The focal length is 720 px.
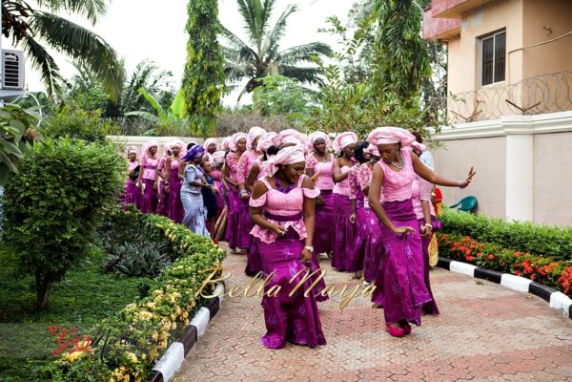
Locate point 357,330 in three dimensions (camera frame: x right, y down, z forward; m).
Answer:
(0.68, 1.34, 6.90)

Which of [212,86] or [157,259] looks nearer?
[157,259]

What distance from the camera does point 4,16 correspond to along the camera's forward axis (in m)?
14.9

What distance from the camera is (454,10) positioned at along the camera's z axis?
1759 centimetres

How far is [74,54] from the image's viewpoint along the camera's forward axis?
17.8 m

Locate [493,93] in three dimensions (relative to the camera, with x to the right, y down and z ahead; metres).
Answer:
(4.76, -2.24, 16.50)

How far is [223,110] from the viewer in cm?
2780

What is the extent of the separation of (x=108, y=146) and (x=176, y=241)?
8.55 feet

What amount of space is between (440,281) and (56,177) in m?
5.35

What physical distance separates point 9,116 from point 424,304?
448cm

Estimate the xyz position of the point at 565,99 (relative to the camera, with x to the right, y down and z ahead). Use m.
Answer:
(5.99, -1.95, 15.38)

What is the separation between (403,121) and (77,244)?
767 cm

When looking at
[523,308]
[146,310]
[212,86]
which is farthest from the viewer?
[212,86]

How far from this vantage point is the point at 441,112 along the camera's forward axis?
16125 millimetres

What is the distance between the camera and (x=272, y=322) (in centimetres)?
643

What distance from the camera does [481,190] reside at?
1401cm

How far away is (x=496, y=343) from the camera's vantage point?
21.0 ft

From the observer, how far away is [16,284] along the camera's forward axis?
826cm

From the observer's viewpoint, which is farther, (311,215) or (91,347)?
(311,215)

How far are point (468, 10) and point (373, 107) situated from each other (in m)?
5.22

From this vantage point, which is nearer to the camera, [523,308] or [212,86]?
[523,308]

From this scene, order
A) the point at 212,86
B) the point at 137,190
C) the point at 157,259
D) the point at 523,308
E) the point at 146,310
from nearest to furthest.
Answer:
1. the point at 146,310
2. the point at 523,308
3. the point at 157,259
4. the point at 137,190
5. the point at 212,86

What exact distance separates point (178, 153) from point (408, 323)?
7937 mm
